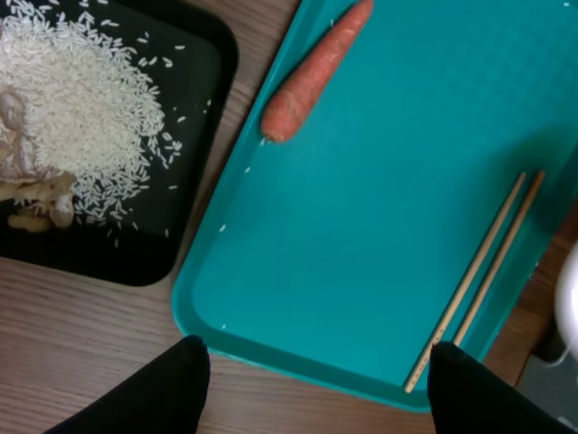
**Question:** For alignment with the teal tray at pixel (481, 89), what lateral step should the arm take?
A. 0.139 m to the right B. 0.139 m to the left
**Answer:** A. 0.139 m to the right

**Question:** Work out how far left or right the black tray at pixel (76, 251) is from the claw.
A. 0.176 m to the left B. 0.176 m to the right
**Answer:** A. 0.176 m to the left

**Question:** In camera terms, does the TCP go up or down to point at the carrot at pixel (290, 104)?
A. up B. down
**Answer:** A. up

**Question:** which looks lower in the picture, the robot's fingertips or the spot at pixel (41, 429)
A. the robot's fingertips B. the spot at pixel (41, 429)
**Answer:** B. the spot at pixel (41, 429)

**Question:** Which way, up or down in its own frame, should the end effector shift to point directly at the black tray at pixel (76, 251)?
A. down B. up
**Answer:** A. down

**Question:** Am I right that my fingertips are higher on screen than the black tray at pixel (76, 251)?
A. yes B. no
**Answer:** B. no

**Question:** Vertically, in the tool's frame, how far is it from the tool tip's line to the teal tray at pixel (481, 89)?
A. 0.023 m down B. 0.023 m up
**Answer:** B. 0.023 m up

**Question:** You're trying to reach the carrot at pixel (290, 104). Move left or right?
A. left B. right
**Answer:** A. left

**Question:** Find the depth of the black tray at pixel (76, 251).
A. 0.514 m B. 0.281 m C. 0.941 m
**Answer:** B. 0.281 m

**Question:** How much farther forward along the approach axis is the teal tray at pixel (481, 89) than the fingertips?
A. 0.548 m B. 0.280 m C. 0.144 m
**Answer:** B. 0.280 m

